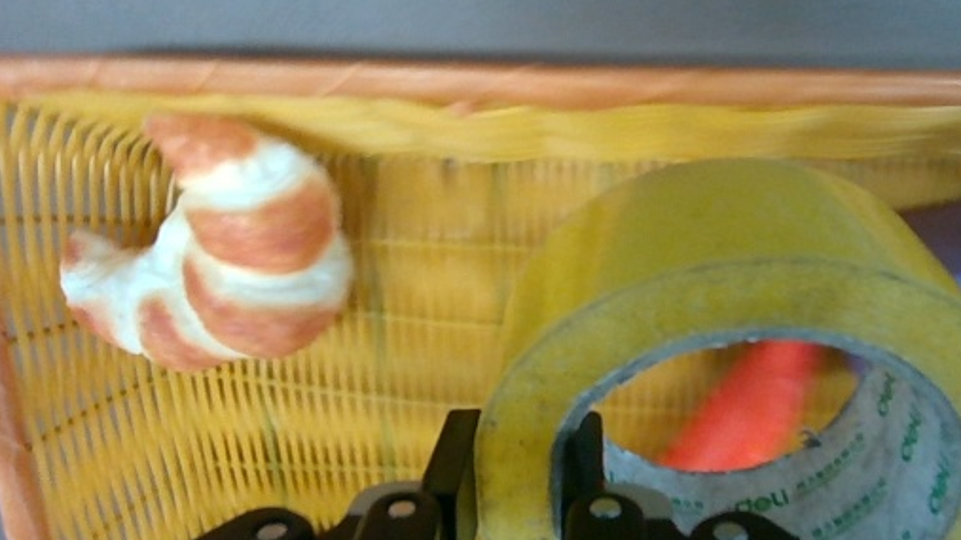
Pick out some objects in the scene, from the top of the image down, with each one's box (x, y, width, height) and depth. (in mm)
- croissant: [61, 114, 292, 257]; 231 mm
- red carrot: [662, 341, 157, 131]; 269 mm

